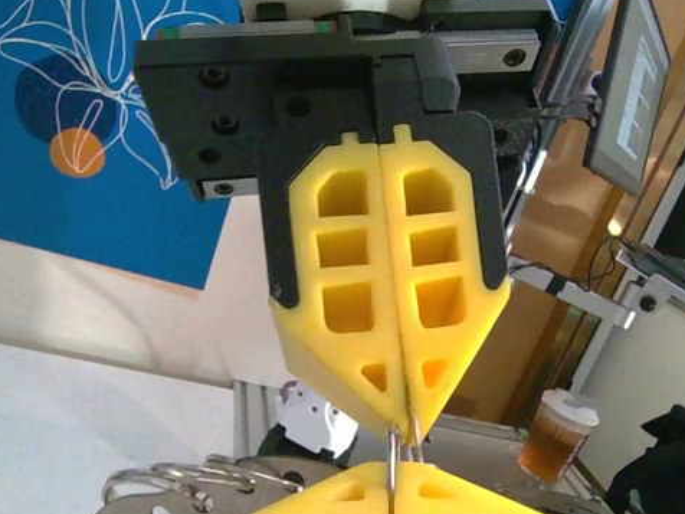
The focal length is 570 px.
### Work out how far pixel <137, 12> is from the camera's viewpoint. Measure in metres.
0.68

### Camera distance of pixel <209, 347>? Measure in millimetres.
819

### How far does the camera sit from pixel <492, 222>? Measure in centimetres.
12

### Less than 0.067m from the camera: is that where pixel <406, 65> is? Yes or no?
no

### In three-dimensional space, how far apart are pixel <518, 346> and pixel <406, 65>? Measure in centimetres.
110

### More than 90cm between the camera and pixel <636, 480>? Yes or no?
yes

